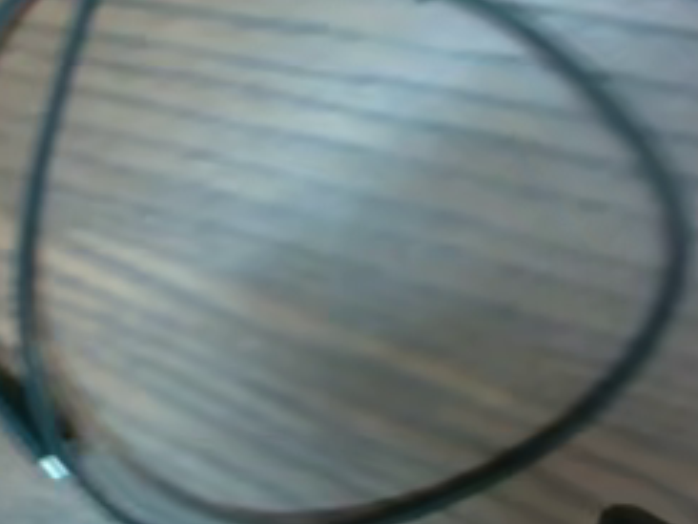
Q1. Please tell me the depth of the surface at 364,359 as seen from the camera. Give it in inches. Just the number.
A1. 9.1

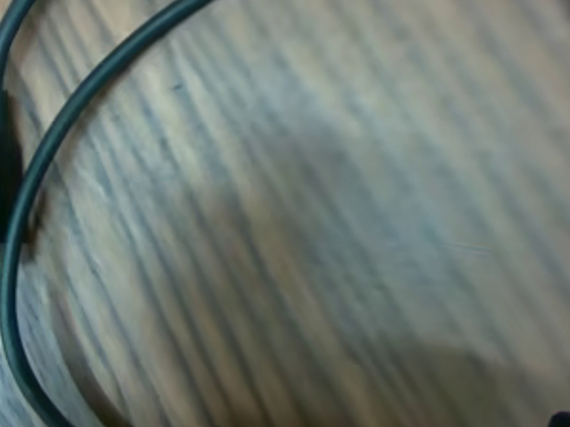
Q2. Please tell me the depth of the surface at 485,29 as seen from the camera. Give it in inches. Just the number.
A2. 5.7

